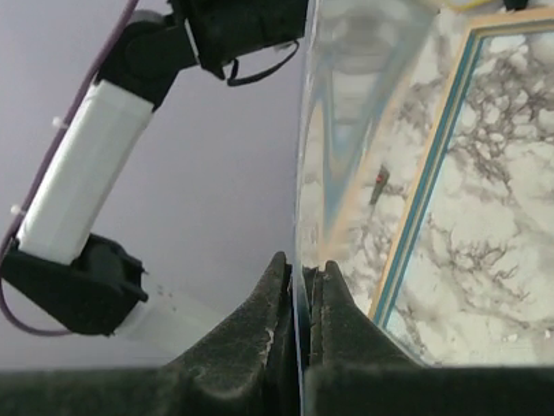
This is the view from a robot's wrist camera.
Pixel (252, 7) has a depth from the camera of 18.2 in.
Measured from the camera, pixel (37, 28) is 30.3 in away.
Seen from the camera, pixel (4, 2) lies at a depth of 29.5 in.
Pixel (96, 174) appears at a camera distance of 19.6 in.
